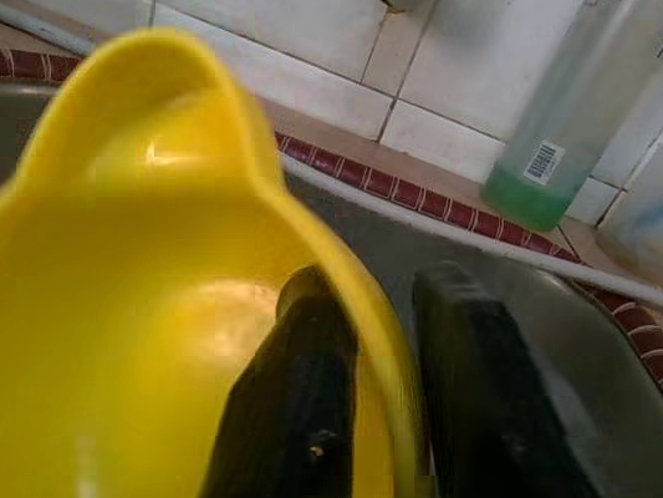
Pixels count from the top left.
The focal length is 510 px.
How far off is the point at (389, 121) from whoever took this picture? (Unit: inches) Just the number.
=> 14.8
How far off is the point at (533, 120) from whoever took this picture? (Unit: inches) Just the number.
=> 13.3
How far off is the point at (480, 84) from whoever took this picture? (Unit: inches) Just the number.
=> 14.2
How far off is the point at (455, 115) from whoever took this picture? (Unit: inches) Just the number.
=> 14.7
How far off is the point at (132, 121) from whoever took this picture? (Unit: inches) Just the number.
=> 4.3
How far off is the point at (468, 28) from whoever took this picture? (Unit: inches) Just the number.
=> 13.6
